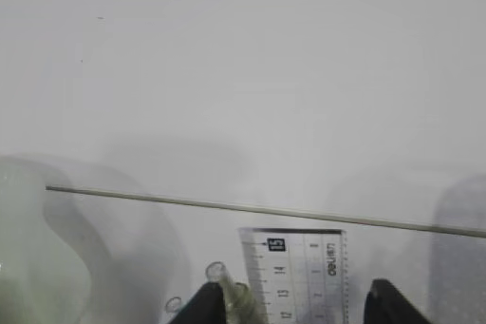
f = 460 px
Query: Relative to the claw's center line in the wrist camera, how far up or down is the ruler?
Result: 0.2 cm up
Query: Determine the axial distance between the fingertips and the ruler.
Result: 1.0 cm
